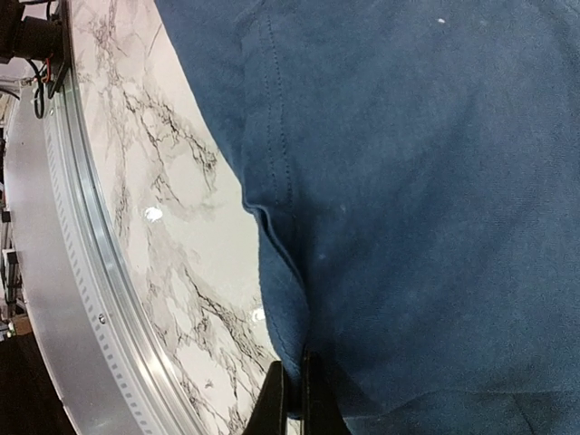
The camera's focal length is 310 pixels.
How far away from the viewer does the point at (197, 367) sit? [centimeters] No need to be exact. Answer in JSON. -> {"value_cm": 18}
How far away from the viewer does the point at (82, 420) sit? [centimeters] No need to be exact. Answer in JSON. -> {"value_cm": 38}
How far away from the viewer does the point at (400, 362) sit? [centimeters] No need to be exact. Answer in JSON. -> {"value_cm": 10}
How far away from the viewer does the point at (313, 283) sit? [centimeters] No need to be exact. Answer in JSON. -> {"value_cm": 12}
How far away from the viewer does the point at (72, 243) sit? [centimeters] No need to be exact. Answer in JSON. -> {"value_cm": 28}
